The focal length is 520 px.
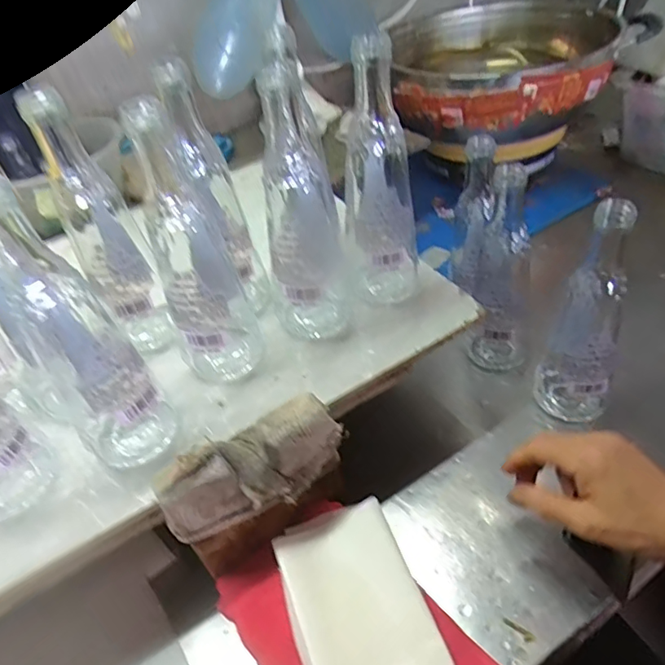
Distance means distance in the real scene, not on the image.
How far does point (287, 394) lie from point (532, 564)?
0.773 ft

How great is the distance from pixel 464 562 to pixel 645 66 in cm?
75.6

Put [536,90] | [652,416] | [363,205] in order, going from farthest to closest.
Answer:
[536,90] → [652,416] → [363,205]

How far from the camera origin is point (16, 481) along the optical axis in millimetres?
377

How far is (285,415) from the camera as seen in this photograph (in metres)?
0.366

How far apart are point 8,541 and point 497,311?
1.464 feet

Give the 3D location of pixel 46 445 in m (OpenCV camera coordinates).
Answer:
(-0.215, 0.085, 0.391)

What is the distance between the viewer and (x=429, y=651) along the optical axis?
33.1cm

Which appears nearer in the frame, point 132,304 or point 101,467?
point 101,467

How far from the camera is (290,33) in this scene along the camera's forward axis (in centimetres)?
63.0

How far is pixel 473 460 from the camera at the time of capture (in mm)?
487

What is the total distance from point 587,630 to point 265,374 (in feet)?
1.013

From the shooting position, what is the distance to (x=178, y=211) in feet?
1.219

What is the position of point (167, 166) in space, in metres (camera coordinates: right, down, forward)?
(-0.117, -0.118, 0.369)

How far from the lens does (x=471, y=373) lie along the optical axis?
0.575 meters

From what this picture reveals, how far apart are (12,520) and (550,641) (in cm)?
38.9

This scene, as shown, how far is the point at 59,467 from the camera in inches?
15.12

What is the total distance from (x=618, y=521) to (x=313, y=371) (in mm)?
241

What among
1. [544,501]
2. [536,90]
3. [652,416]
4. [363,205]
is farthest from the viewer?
[536,90]

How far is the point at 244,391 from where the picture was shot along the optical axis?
42.5cm

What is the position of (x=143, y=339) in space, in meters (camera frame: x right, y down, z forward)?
(-0.172, 0.006, 0.473)

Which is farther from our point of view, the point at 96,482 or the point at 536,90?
the point at 536,90

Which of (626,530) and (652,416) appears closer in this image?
(626,530)
